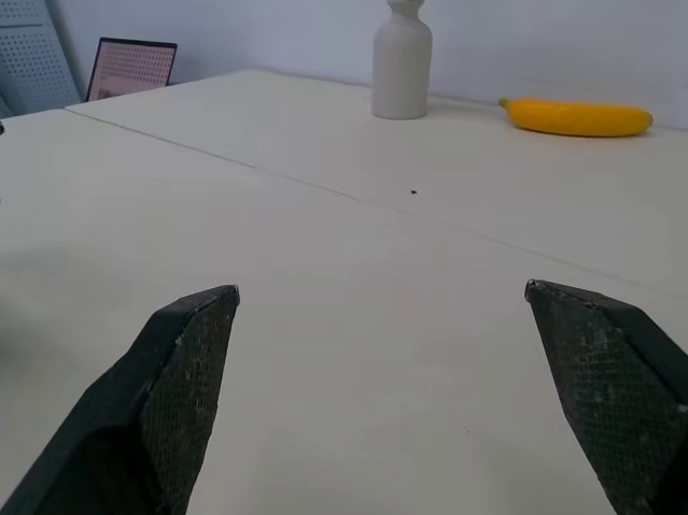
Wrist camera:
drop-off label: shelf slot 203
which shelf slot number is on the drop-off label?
it's slot 203.
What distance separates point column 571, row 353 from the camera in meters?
roughly 0.083 metres
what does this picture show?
a gripper's view across a white table with a white vase and a yellow banana-shaped item near the back.
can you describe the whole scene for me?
two black gripper fingers reach in over a mostly empty white tabletop. near the back there's a white vase and a yellow, banana-like object, with a pale wall behind them. off in the top left there's a dark-edged panel with a pinkish dotted surface and some bluish-grey perforated panels.
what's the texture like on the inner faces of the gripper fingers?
a fine grid-like mesh, a bit scuffed
